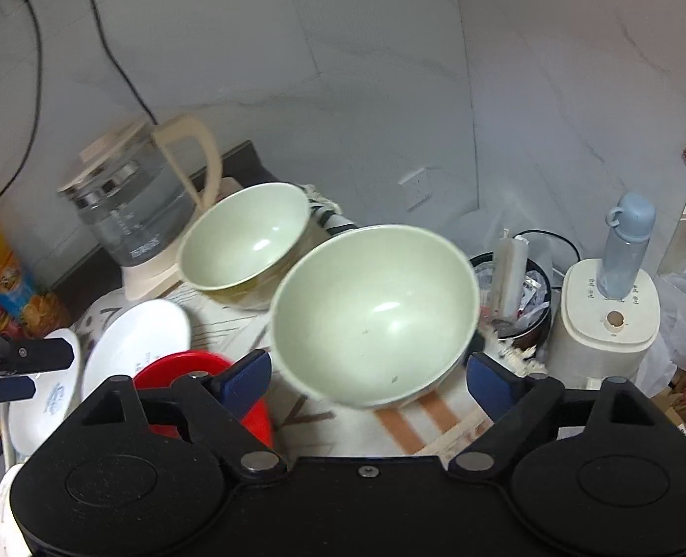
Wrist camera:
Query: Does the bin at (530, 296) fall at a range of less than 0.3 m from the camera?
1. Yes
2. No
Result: 2
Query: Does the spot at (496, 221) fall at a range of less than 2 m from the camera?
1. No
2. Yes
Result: 2
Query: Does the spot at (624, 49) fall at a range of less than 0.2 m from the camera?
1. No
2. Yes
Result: 1
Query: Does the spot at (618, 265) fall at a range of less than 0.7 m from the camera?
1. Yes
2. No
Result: 1
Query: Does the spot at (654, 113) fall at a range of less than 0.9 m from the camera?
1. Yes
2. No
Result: 1
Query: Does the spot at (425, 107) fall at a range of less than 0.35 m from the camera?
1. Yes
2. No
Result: 2
